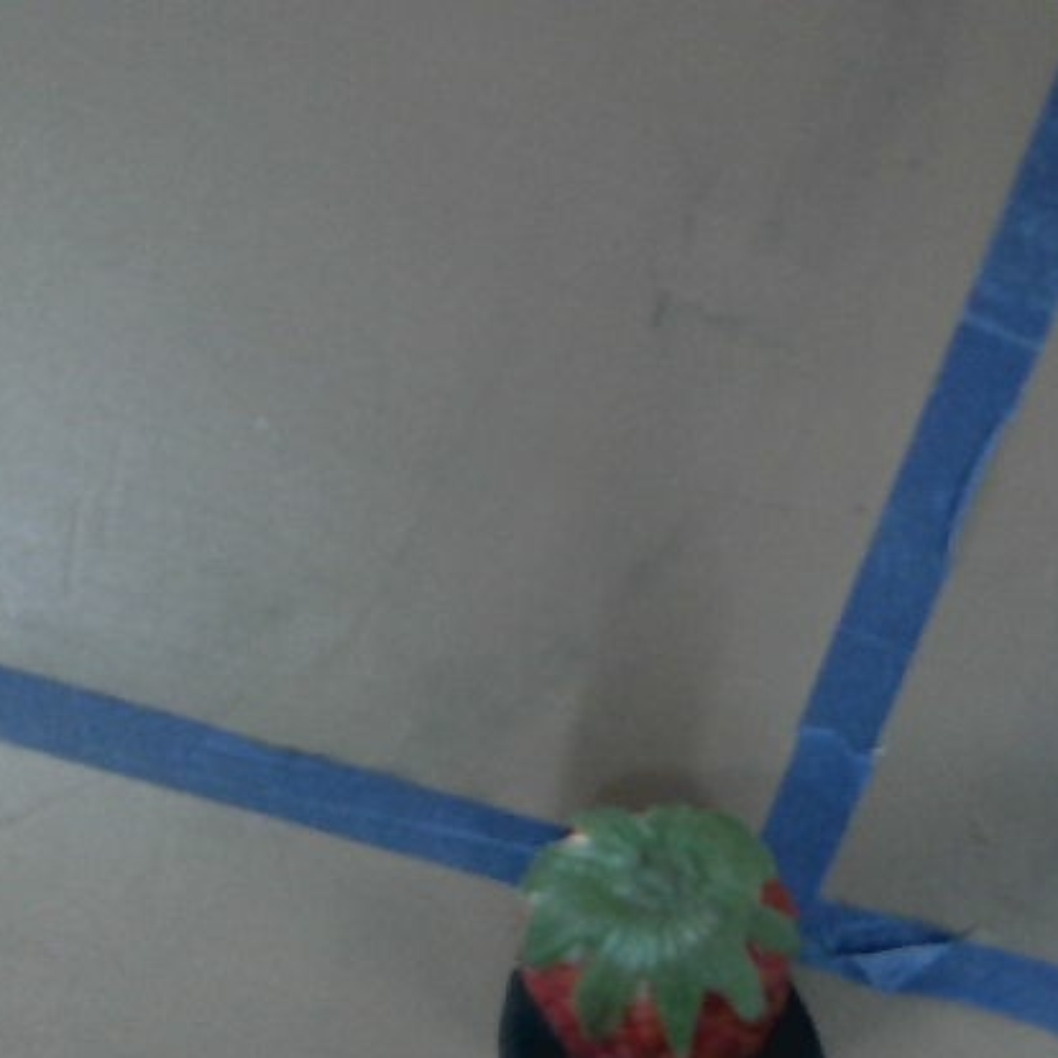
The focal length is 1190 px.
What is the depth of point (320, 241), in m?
0.128
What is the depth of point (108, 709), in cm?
14.4
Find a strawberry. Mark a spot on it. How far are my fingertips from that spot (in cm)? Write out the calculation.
Where the fingertips would meet: at (648, 1044), depth ≈ 16.0 cm
Strawberry: at (665, 921), depth ≈ 13.0 cm
Ahead = object depth - fingertip depth = 13.0 - 16.0 = -3.0 cm
Right of the fingertips ≈ 0.0 cm
Down from the fingertips ≈ -2.4 cm
Distance = sqrt(ahead^2 + right^2 + down^2) = sqrt((-3.0)^2 + 0.0^2 + (-2.4)^2) = 3.8 cm
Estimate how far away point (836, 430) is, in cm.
13.3
